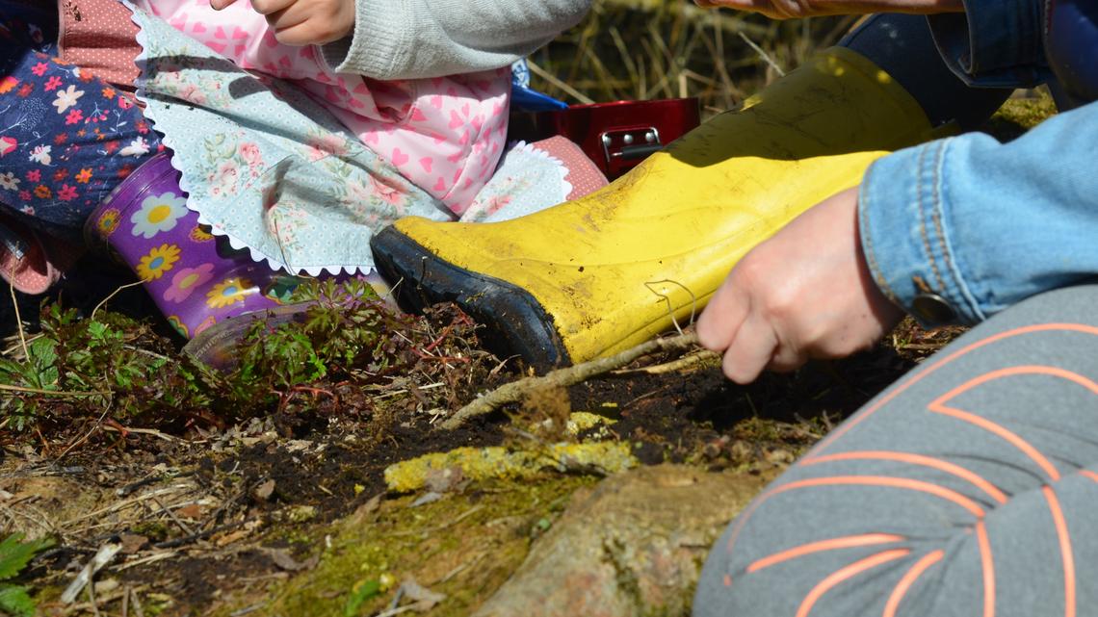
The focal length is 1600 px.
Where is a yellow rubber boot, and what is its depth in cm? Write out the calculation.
Pixel: (657, 218)
Opposite edges: (402, 302), (916, 104)
Apparent size = sqrt((916 - 402)^2 + (302 - 104)^2) = 551 px
Physical size: about 36.5 cm
Depth = focal length * physical size / apparent size = 1600 * 36.5 / 551 = 106.0 cm
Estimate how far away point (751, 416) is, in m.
0.876
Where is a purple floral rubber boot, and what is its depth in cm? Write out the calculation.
Pixel: (188, 263)
Opposite edges: (116, 188), (248, 324)
Apparent size = sqrt((248 - 116)^2 + (324 - 188)^2) = 190 px
Physical size: about 13.5 cm
Depth = focal length * physical size / apparent size = 1600 * 13.5 / 190 = 113.7 cm
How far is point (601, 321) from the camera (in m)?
0.985
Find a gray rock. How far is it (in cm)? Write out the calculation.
Pixel: (627, 547)
Opposite edges: (476, 615), (761, 478)
Apparent size = sqrt((761 - 476)^2 + (615 - 478)^2) = 316 px
Physical size: about 15.1 cm
Depth = focal length * physical size / apparent size = 1600 * 15.1 / 316 = 76.5 cm
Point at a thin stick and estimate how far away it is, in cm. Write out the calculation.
Pixel: (564, 377)
Opposite edges: (444, 422), (694, 334)
Apparent size = sqrt((694 - 444)^2 + (422 - 334)^2) = 265 px
Physical size: about 15.4 cm
Depth = focal length * physical size / apparent size = 1600 * 15.4 / 265 = 93.0 cm
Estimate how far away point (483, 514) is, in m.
0.839
